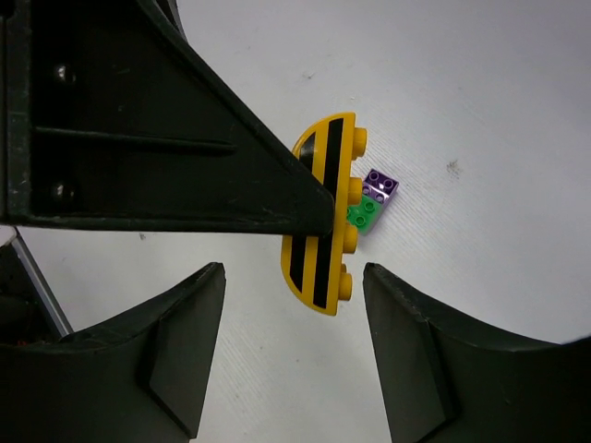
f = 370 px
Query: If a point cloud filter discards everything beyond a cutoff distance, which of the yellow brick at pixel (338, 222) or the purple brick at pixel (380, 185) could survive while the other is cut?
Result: the yellow brick
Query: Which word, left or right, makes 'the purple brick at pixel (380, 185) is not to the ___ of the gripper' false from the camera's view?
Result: right
